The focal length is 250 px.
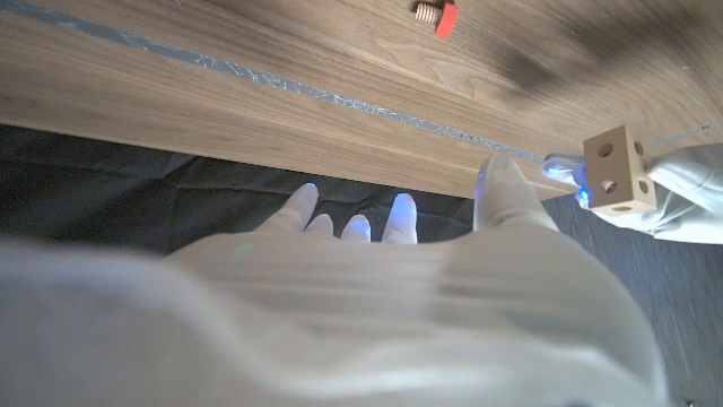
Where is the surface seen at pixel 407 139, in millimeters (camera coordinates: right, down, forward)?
(73, -119, 445)

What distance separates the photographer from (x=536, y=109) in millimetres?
371

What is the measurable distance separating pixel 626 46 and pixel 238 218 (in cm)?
60.4

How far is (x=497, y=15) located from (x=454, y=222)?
59.6 centimetres

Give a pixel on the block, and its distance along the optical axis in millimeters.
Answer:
[618,170], 208 millimeters

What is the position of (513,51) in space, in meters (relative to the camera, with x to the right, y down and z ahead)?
(0.161, -0.162, 0.274)

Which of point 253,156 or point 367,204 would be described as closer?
point 253,156

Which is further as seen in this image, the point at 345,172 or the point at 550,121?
the point at 345,172

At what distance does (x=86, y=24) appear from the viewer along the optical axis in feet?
0.756

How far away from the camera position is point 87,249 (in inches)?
15.40

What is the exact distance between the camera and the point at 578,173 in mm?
243

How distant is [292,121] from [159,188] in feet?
0.907

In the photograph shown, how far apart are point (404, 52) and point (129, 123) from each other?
40.8 cm

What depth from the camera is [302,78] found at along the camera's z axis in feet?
0.987

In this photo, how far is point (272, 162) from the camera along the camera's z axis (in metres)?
0.508

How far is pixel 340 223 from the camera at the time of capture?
595 millimetres

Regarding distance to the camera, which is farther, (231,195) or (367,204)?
(367,204)

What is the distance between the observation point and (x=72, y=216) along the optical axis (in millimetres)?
390
